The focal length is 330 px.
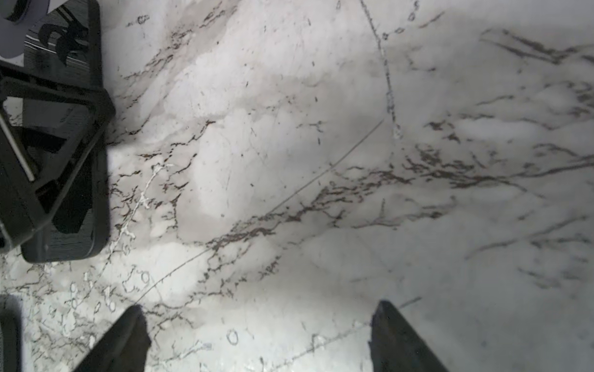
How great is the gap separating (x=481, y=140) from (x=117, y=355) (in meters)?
0.113

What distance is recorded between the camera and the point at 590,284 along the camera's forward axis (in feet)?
0.334

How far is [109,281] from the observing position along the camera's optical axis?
17.1 cm

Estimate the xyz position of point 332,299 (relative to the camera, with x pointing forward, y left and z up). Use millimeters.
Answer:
(127, -12, -37)

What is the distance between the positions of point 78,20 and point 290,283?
0.181m

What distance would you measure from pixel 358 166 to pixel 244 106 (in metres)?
0.054

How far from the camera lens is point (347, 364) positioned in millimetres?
126

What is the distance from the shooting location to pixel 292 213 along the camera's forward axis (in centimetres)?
13.2

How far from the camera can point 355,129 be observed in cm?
12.2

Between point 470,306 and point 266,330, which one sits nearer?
point 470,306

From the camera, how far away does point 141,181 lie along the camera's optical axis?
0.162 m

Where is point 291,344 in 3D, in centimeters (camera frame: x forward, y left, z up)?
(13.4, 0.4, -5.5)

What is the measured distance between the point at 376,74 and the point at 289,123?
1.42 inches

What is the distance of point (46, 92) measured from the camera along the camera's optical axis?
129 mm

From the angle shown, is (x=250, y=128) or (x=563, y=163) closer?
(x=563, y=163)

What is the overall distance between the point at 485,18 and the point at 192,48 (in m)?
0.118

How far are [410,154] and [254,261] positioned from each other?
0.071 m

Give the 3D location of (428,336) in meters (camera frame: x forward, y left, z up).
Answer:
(0.117, -0.039, -0.042)

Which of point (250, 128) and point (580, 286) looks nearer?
point (580, 286)

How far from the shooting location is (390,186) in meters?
0.119

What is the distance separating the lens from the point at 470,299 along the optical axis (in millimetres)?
112
